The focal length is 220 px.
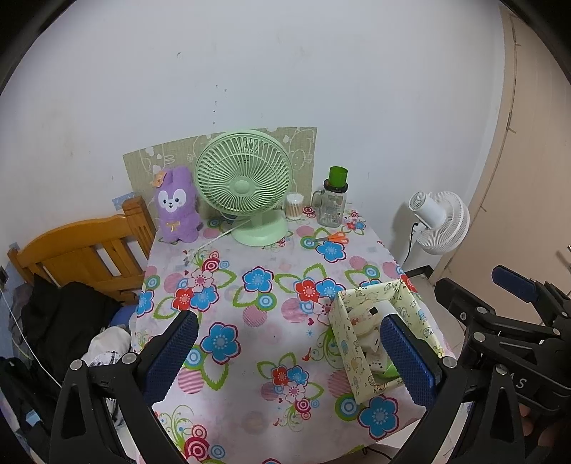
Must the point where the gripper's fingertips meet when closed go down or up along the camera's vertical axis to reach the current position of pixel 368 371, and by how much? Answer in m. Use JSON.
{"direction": "down", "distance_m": 0.149}

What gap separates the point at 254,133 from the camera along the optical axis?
38.0 cm

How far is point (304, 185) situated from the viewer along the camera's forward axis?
28.56 inches

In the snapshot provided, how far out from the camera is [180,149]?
52.8cm

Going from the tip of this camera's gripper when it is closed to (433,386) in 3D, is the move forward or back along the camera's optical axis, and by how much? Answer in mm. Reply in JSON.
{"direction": "back", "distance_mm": 73}

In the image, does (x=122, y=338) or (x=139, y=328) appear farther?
(x=122, y=338)

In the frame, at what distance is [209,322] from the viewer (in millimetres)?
438

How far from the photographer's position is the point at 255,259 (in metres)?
0.577

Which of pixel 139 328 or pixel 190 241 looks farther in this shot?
pixel 190 241

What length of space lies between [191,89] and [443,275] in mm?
1720

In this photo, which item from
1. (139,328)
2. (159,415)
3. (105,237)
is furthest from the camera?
(105,237)

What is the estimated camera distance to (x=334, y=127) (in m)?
0.599

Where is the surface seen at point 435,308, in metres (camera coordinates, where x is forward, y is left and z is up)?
(1.239, -1.035, -0.417)

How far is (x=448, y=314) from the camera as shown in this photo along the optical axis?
47.13 inches

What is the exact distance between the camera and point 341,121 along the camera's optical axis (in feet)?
1.937

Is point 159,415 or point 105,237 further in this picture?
point 105,237

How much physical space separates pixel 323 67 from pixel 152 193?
2.112 ft

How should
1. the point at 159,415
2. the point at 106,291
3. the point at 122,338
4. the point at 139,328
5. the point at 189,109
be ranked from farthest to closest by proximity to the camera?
the point at 106,291, the point at 122,338, the point at 189,109, the point at 139,328, the point at 159,415

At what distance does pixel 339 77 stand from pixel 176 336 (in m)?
0.704

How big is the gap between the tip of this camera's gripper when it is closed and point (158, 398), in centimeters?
9.0

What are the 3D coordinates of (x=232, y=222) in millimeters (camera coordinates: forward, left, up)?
(694, 181, 88)

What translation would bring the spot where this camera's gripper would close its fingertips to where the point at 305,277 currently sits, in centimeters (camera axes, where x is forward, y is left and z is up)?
(40.7, -4.4, -3.6)

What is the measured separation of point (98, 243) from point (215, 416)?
73.8cm

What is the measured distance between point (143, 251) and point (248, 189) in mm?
493

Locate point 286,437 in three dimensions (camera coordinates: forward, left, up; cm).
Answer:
(27.2, 0.2, -32.2)

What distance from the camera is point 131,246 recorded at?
670mm

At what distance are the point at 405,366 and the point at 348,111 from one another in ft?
2.295
